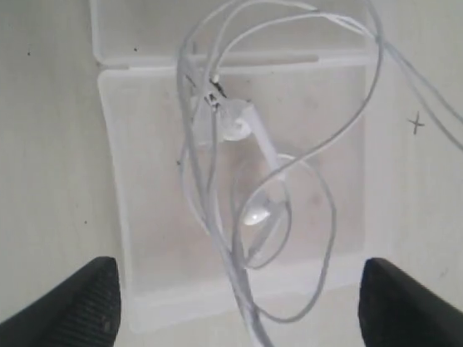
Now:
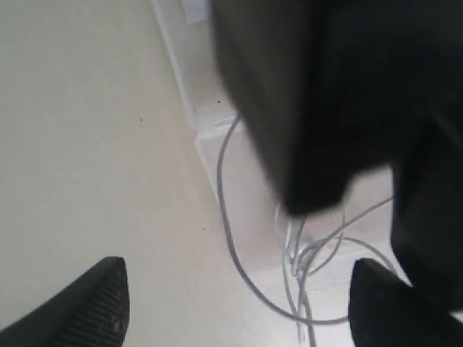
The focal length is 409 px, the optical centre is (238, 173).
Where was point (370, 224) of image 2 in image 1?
[287, 240]
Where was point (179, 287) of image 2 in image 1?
hidden
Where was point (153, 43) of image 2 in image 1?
out of view
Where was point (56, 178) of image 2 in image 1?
out of view
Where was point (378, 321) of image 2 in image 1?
on the gripper
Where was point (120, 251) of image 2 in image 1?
out of view
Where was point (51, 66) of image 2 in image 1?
out of view
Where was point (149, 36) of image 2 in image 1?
out of view
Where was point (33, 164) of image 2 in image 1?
out of view
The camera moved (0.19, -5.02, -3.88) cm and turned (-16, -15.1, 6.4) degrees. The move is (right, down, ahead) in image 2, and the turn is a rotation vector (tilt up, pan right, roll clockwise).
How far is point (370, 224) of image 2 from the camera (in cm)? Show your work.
Match in image 1: (287, 240)
Lens distortion: small
Corrected for the turn = (287, 240) rotated by (16, 15.1, -6.4) degrees = (404, 113)
Disparity in y = 113 - 224 = -111 px
Pixels from centre = 113 - 173 = -60 px
Depth = (focal length * move down - pixels from centre * move ahead) / disparity = (409 * (-5.02) - (-60) * (-3.88)) / (-111) = (-2053.18 - 232.8) / (-111) = -2285.98 / (-111) = 20.6 cm
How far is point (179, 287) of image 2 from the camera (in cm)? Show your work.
Match in image 1: hidden, so can't triangulate
Estimated depth ≈ 21.3 cm
